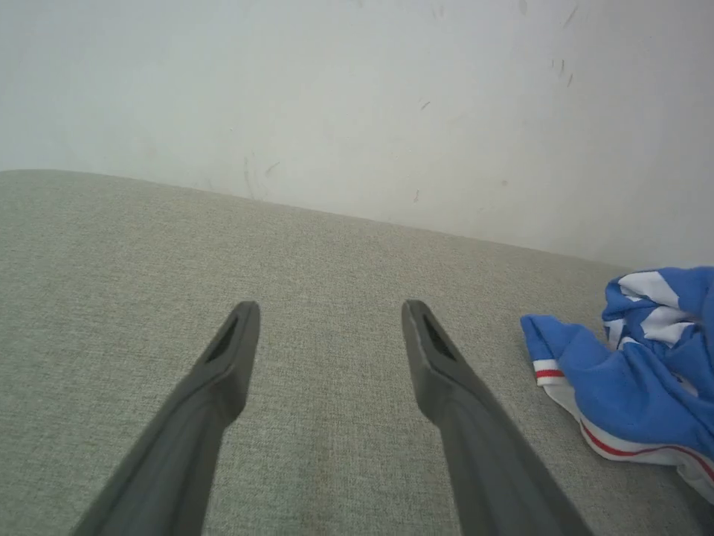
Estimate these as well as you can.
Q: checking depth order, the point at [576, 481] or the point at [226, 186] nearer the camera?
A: The point at [576, 481].
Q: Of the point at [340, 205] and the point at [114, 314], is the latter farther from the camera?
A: No.
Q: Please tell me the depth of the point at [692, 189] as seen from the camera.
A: Around 57.8 cm.
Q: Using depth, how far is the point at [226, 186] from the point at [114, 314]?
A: Around 37.9 cm.
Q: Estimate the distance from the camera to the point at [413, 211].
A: Around 59.4 cm.
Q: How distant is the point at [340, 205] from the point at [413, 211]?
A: Around 11.8 cm.
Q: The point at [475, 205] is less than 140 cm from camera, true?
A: Yes.
